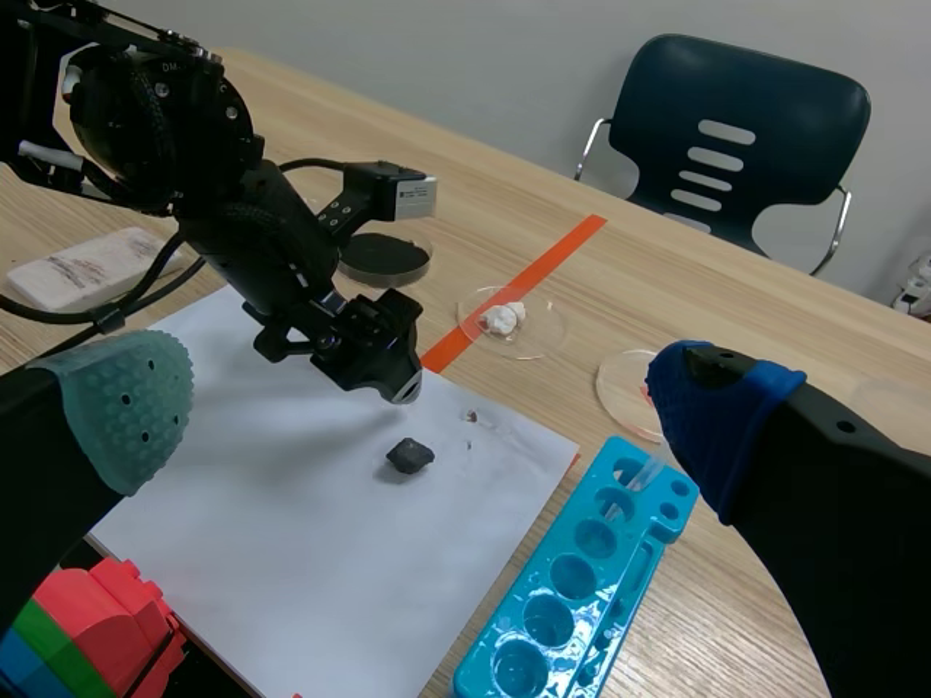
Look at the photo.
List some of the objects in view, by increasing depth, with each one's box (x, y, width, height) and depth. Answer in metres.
red plastic block: [35, 558, 150, 140]; 0.217 m
blue plastic tube rack: [452, 436, 246, 262]; 0.221 m
white paper sheet: [93, 288, 485, 410]; 0.306 m
black rock: [387, 438, 48, 36]; 0.339 m
white rectangular eraser: [7, 227, 176, 86]; 0.414 m
clear petri dish: [596, 349, 66, 95]; 0.428 m
orange tape strip: [420, 215, 187, 157]; 0.432 m
white crumpled lump: [480, 301, 47, 36]; 0.450 m
clear petri dish: [457, 286, 109, 73]; 0.467 m
black powder dish: [339, 231, 93, 57]; 0.502 m
dark blue chair: [575, 35, 296, 238]; 1.165 m

